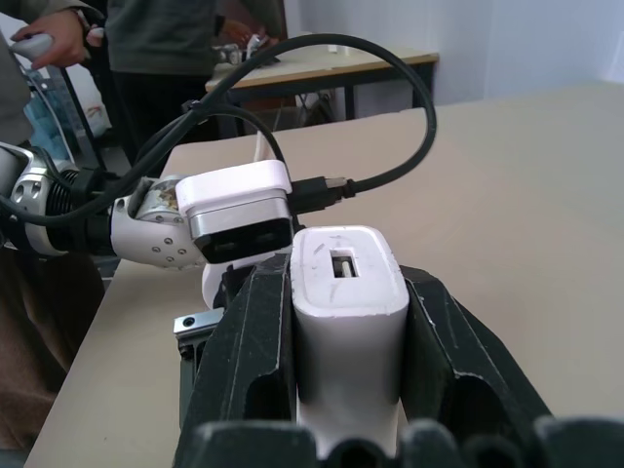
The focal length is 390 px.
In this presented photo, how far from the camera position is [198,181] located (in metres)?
0.166

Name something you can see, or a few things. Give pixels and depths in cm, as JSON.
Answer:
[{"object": "white charger", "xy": [345, 309], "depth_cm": 6.9}]

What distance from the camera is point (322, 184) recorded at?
187 mm

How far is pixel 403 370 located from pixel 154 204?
0.787 ft

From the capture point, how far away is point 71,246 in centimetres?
27.8

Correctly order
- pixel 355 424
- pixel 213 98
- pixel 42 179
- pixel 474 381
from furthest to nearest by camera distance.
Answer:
pixel 42 179
pixel 213 98
pixel 355 424
pixel 474 381

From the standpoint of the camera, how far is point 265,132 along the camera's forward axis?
0.697 ft

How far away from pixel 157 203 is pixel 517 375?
0.850 ft

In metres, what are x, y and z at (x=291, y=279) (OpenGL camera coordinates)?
(-0.003, -0.009, -0.079)

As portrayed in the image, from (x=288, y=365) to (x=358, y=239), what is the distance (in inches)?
1.41

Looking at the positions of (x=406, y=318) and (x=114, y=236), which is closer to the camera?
(x=406, y=318)

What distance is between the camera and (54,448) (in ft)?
0.647

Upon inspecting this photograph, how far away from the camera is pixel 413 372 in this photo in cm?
7.1

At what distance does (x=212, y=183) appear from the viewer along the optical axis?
0.166 metres

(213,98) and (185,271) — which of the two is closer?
(213,98)

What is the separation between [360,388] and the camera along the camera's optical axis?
77 mm

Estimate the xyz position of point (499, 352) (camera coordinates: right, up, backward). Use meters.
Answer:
(0.032, -0.020, -0.063)
